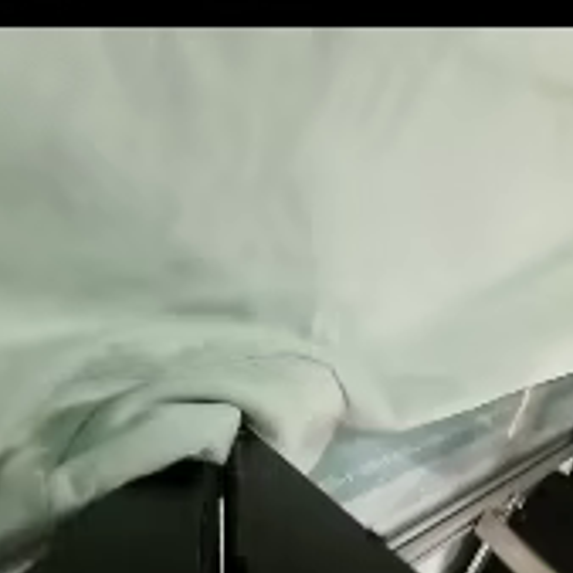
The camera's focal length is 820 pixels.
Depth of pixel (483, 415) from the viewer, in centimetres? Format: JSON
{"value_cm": 51.1}
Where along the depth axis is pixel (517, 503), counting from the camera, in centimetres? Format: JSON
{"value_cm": 64.6}
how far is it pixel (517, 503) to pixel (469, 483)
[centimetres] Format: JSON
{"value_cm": 10.1}
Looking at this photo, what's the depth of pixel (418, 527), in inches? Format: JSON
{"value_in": 20.7}
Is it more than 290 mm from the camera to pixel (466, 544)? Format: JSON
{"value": true}
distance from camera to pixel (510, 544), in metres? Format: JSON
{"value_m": 0.596}
